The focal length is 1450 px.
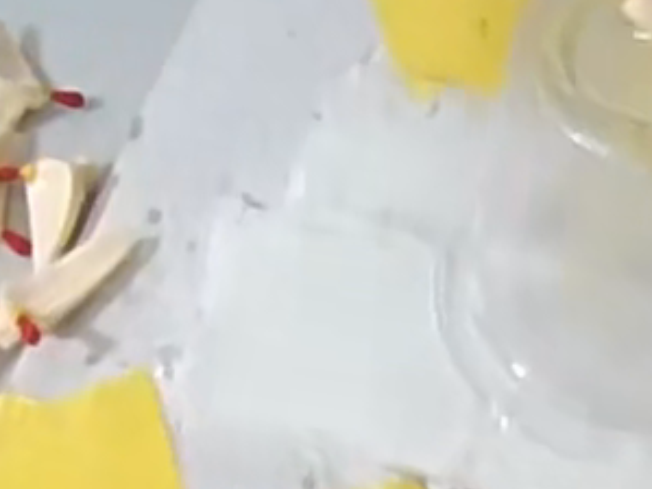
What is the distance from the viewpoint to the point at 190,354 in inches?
5.53

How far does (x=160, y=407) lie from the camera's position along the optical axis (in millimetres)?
138

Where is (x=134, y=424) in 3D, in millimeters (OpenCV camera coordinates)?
(-18, 17, 138)

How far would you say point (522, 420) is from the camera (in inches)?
5.18

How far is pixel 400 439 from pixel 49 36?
0.070m

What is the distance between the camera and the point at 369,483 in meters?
0.131

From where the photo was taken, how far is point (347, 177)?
0.151m

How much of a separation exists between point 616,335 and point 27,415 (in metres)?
0.057

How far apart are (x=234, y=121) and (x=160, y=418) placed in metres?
0.038

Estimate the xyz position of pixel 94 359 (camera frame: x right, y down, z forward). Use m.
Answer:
(-0.023, 0.011, 0.143)

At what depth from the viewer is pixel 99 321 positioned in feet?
0.479

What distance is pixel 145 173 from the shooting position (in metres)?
0.158

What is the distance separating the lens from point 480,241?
5.67 inches

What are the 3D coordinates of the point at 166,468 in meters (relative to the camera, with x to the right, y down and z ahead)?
(-0.015, 0.021, 0.135)

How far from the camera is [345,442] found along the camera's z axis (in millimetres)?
133

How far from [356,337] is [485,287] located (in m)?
0.014

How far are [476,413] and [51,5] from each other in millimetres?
77
